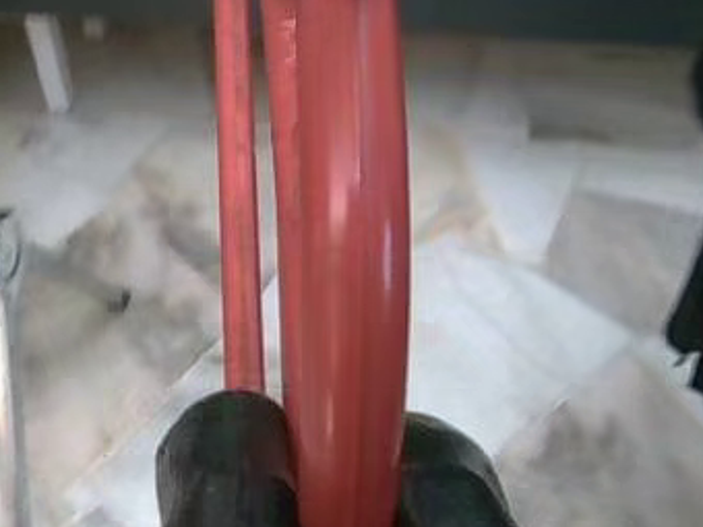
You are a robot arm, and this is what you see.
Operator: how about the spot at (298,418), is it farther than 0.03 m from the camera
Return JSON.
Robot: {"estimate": true}
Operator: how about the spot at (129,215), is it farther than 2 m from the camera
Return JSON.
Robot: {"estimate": false}
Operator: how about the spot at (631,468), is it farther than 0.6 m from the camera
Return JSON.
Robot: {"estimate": true}
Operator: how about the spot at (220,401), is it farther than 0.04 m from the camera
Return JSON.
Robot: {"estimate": true}
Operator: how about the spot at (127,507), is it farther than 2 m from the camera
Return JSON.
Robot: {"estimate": false}
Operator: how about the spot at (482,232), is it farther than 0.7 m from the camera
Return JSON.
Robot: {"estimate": true}
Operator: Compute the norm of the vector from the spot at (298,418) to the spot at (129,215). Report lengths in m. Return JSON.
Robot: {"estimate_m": 1.188}
